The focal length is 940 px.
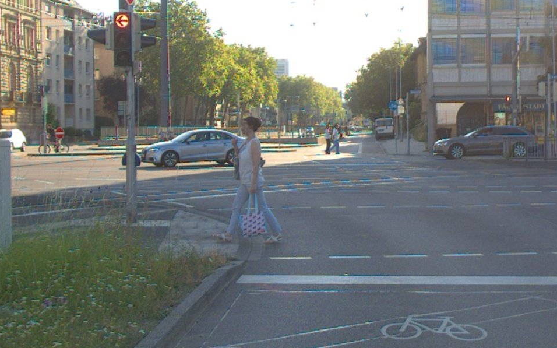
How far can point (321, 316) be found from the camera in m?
7.63

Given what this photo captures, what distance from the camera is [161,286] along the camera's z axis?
26.1 feet

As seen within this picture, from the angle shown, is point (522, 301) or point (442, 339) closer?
point (442, 339)

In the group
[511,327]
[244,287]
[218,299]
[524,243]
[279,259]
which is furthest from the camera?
[524,243]

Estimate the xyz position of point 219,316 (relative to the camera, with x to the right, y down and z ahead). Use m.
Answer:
(-0.46, 1.08, 7.64)

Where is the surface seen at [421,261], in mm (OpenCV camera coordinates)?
(1639, 958, 10757)

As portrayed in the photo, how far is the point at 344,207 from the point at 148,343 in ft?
37.4

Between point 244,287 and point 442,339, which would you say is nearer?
point 442,339

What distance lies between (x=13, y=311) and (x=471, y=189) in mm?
16200

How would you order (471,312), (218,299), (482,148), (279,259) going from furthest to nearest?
(482,148)
(279,259)
(218,299)
(471,312)

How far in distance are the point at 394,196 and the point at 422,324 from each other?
12.8 meters

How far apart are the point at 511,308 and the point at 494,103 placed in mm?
48877

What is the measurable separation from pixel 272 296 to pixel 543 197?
11.8 m

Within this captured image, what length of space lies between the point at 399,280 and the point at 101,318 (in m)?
3.66

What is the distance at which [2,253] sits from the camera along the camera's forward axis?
26.9ft

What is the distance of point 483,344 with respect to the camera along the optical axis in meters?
6.62

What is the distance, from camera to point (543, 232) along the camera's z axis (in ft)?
43.9

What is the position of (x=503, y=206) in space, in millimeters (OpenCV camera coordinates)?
(4239, 597, 17448)

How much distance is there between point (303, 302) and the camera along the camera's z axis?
8.23 m

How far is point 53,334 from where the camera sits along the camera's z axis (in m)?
5.89

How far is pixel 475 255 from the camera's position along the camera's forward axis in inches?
435

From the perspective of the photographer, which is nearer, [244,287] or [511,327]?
[511,327]

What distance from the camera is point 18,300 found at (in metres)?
7.33
